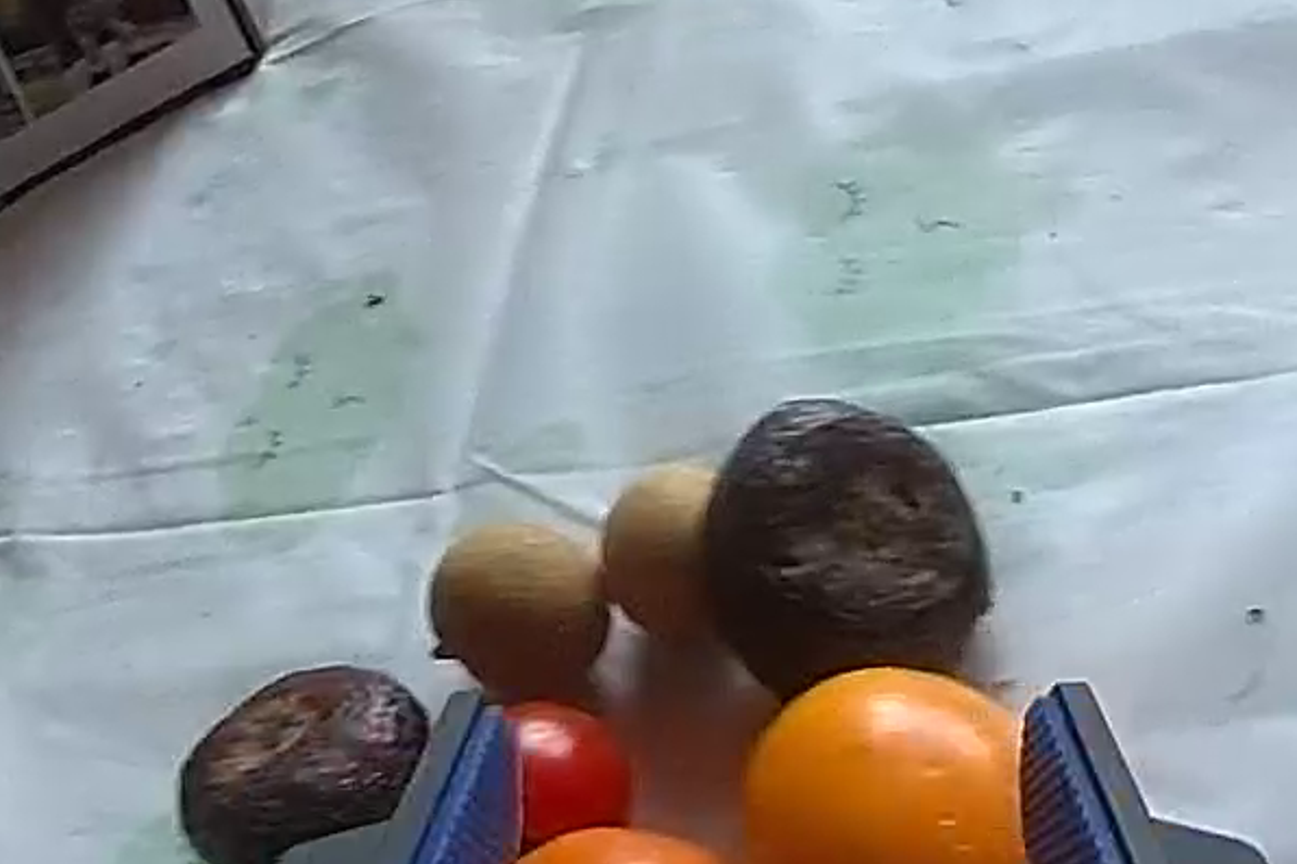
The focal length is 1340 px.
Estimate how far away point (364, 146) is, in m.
0.336
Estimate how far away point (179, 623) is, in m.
0.237
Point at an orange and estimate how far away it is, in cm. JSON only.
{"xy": [884, 786], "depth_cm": 13.9}
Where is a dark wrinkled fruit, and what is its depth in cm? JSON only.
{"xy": [847, 551], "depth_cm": 17.1}
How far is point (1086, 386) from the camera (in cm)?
21.1
